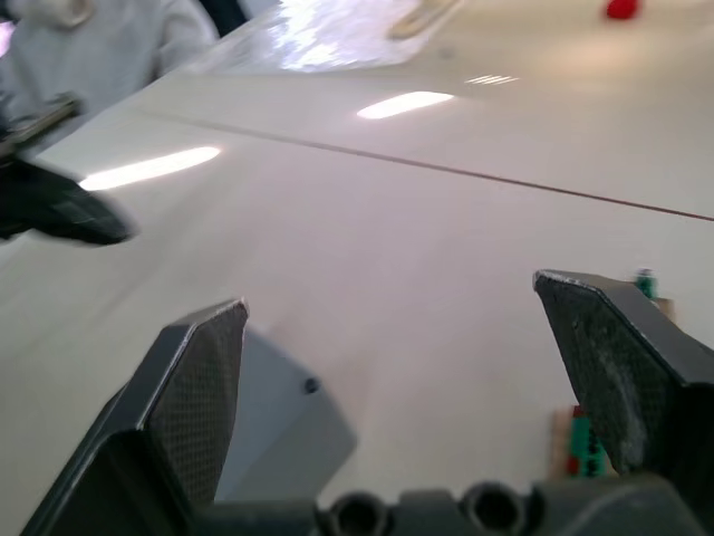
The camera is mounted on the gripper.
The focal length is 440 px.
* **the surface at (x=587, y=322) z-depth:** 0.08 meters
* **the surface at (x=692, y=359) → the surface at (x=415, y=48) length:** 0.53 meters
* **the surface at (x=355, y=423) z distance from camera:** 0.21 meters
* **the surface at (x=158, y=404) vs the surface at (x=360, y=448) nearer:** the surface at (x=158, y=404)
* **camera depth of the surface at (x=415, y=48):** 0.51 meters
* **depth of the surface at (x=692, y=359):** 0.06 meters
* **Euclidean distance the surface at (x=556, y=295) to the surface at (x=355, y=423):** 0.14 meters
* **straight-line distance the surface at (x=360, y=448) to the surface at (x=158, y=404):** 0.16 meters
